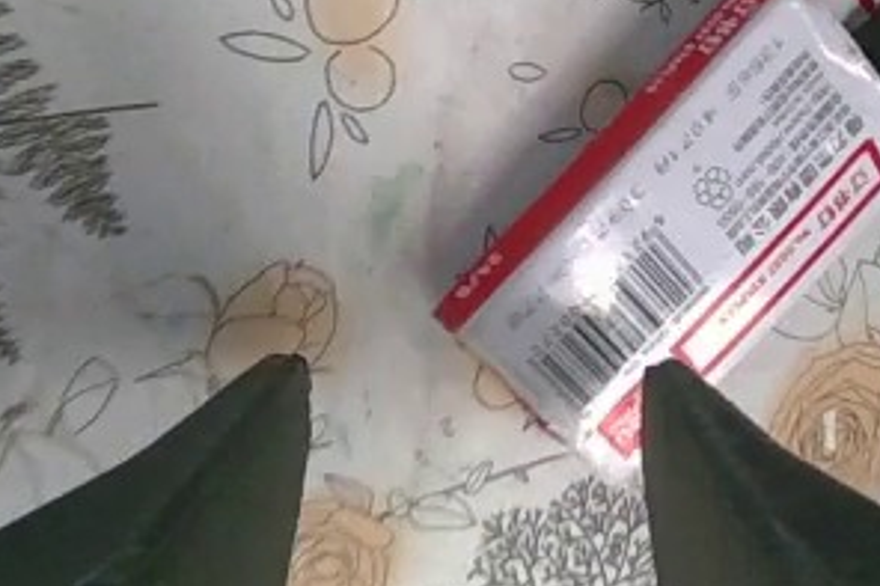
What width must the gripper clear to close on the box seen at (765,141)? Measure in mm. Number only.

37

